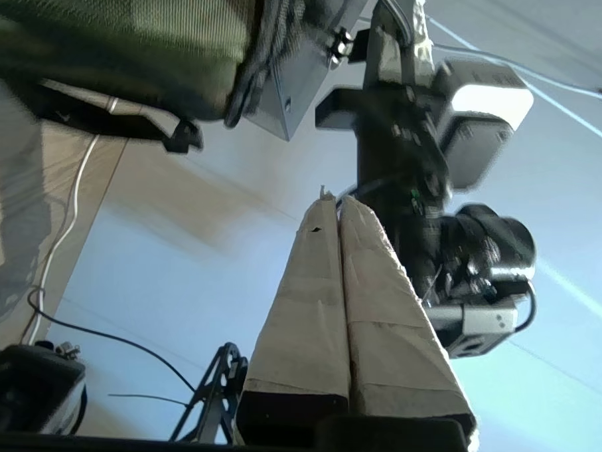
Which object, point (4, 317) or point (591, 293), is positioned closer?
point (4, 317)

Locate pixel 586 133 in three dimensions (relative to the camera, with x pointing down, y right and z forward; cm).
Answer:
(-18.4, 56.7, 87.3)

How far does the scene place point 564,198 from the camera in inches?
35.51

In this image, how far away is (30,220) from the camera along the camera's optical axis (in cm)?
67.5

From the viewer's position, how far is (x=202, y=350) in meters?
1.024

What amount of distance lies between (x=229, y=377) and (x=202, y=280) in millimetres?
365

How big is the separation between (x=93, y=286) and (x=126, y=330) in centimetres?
12.6

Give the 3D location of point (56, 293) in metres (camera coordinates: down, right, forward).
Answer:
(0.147, -0.535, 0.935)

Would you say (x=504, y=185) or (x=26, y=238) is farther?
(x=504, y=185)

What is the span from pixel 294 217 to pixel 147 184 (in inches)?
12.71

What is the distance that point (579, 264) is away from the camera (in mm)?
937

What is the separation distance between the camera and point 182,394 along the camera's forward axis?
1.047 meters

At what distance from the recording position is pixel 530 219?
908mm

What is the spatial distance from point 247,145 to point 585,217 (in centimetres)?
72.3

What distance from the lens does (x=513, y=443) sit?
3.403ft

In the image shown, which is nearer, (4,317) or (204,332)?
(4,317)

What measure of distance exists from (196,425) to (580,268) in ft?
2.768

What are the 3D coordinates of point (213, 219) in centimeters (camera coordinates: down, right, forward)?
(-1.6, -19.4, 95.2)

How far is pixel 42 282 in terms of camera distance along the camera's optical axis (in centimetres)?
83.0

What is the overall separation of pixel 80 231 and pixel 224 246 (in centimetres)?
29.9

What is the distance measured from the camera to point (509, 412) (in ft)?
3.338
